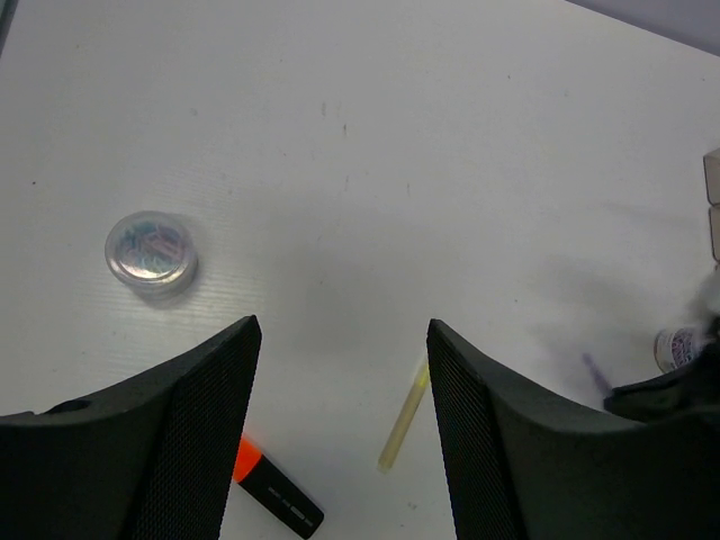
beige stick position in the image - (405,428)
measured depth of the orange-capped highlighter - 0.34 meters
